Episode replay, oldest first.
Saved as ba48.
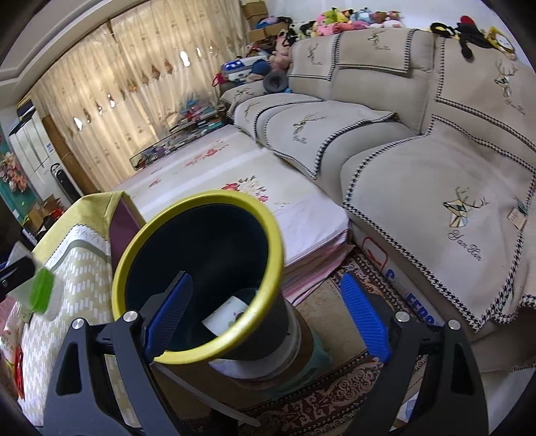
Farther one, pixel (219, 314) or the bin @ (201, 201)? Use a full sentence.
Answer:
Comparing the bin @ (201, 201) and pixel (219, 314), the more distant object is pixel (219, 314).
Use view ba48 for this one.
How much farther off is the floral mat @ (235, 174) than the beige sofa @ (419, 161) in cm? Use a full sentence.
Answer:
The floral mat @ (235, 174) is farther from the camera than the beige sofa @ (419, 161) by 81.8 centimetres.
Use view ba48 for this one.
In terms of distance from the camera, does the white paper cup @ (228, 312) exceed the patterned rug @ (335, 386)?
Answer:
no
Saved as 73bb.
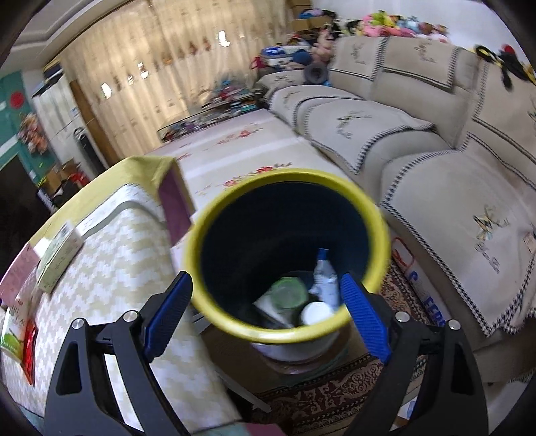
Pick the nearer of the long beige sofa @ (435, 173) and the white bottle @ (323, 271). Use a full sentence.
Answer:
Looking at the long beige sofa @ (435, 173) and the white bottle @ (323, 271), the camera sits closer to the white bottle.
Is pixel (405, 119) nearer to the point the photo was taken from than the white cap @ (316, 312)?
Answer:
no
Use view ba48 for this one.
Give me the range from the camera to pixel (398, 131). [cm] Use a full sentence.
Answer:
The range from the camera to pixel (398, 131) is 76.5 centimetres.
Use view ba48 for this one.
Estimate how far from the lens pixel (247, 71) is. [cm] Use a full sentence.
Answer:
In camera coordinates, pixel (247, 71) has a depth of 175.3 centimetres.
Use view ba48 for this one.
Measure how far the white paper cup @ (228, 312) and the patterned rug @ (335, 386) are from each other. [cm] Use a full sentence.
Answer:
The distance separating the white paper cup @ (228, 312) and the patterned rug @ (335, 386) is roughly 56.7 centimetres.
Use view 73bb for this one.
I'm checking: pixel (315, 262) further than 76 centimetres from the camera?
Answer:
no
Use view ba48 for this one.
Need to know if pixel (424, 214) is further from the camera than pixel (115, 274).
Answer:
yes
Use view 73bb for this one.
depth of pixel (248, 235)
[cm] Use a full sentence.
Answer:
Pixel (248, 235) is at a depth of 33.6 centimetres.
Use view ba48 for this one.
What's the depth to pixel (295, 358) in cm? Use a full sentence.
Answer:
Judging by eye, pixel (295, 358) is 38.7 centimetres from the camera.
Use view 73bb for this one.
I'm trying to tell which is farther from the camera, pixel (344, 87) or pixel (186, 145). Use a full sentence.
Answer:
For pixel (344, 87) versus pixel (186, 145), the deeper object is pixel (186, 145).
